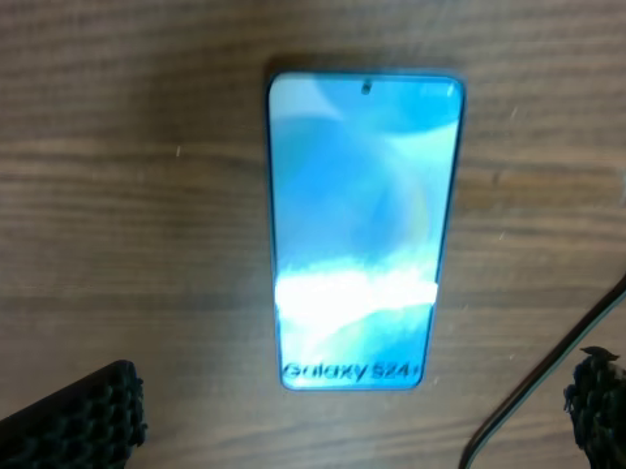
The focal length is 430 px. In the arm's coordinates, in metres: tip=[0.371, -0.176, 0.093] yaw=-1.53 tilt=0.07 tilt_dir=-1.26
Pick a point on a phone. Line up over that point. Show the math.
Phone: at (364, 128)
Going straight down, the gripper lands at: (327, 222)
Offset right in the image: about 0.015 m
Offset up in the image: about 0.039 m
Image right, in the arm's axes = (cos(yaw), sin(yaw)) = (cos(-1.53), sin(-1.53)) = (0.041, -0.999)
Image up, in the arm's axes = (-sin(yaw), cos(yaw)) = (0.999, 0.041)
Move = offset right * image right + offset up * image up = 0.015 * (0.041, -0.999) + 0.039 * (0.999, 0.041) = (0.040, -0.013) m
New position = tip + move = (0.371, -0.176) + (0.040, -0.013) = (0.411, -0.189) m
Length of the move = sqrt(0.040^2 + (-0.013)^2) = 0.042 m
Already lined up (within 0.02 m)? 0.042 >= 0.02, so no
